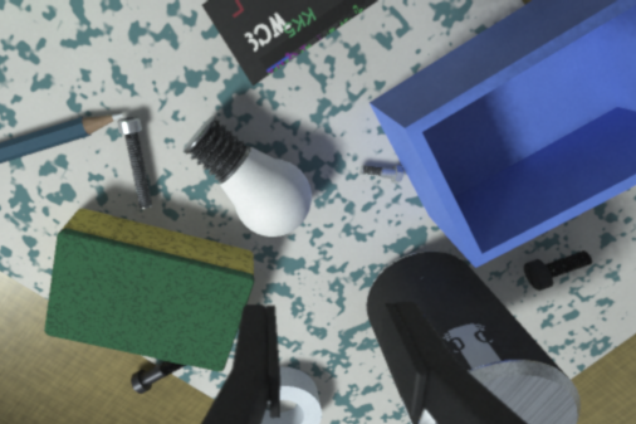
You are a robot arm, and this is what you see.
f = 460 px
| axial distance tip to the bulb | 11.8 centimetres. |
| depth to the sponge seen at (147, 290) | 26.3 centimetres. |
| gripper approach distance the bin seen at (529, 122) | 15.4 centimetres. |
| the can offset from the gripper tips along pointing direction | 6.4 centimetres. |
